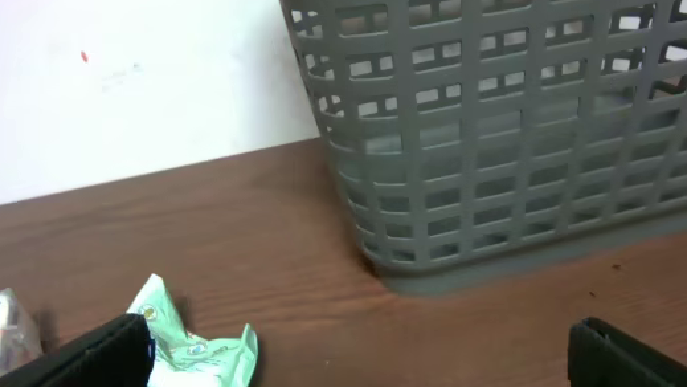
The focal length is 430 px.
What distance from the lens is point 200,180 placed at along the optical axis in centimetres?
57.8

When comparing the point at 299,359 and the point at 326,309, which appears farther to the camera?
the point at 326,309

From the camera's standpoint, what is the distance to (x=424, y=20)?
21.0cm

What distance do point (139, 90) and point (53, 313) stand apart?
1.018 ft

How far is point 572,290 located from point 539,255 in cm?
3.4

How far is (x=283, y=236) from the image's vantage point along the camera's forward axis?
0.438m

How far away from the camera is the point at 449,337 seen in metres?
0.299

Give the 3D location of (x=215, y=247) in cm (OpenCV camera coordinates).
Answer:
(-13.0, 5.4, 44.2)

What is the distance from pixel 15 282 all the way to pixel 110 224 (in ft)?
0.351

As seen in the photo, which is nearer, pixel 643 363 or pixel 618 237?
pixel 643 363

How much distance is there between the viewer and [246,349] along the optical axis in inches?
11.17

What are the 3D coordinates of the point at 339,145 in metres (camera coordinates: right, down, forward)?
(-0.002, -0.030, 0.268)

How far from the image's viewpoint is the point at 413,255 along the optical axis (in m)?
0.312

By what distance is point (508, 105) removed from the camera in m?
0.236

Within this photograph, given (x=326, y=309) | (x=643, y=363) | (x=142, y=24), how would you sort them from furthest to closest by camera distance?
(x=142, y=24) → (x=326, y=309) → (x=643, y=363)

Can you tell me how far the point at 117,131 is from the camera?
603mm

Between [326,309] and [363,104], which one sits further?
[326,309]

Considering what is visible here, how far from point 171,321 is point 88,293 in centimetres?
14.8

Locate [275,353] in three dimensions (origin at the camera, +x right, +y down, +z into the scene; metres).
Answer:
(-0.049, 0.116, 0.314)

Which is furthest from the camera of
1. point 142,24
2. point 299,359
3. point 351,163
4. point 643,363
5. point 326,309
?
point 142,24

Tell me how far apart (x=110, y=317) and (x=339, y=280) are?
0.201m

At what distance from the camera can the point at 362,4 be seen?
7.87 inches

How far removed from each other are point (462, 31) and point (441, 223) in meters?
0.126
